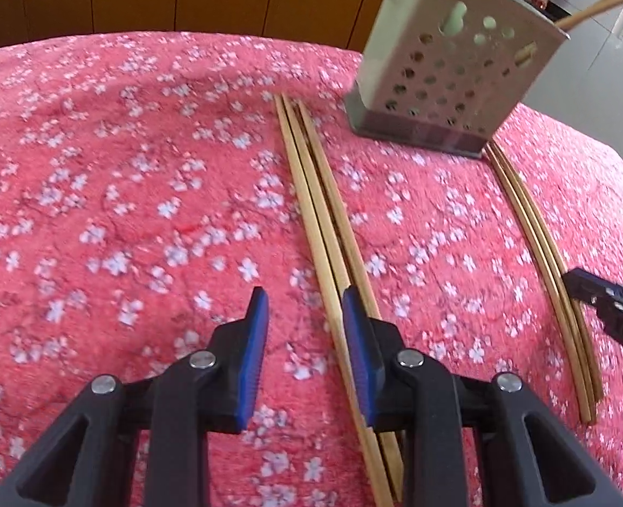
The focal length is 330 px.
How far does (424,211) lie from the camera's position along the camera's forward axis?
20.8cm

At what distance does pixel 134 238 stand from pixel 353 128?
174 mm

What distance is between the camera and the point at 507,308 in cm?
18.4

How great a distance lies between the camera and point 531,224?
23.6cm

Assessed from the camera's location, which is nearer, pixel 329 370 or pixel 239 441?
pixel 239 441

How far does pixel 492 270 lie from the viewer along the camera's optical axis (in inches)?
7.75

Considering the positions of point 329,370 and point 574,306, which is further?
point 574,306

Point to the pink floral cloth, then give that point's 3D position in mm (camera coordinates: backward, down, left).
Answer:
(39, 188), at (-144, -33, 160)

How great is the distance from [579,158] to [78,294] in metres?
0.603

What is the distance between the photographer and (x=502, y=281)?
19.4 cm

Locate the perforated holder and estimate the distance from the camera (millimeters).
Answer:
[449,80], 197 millimeters

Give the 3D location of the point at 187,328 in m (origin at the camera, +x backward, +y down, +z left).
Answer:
(-0.136, 0.034, 0.054)

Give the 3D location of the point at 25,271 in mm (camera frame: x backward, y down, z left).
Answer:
(-121, 14, 143)

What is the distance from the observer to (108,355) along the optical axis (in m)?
0.119

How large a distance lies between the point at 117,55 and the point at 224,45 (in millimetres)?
105

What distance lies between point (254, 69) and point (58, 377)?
263 mm

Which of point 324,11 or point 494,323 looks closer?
point 494,323

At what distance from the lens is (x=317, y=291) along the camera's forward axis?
16.2cm

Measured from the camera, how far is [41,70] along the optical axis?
19.3 cm
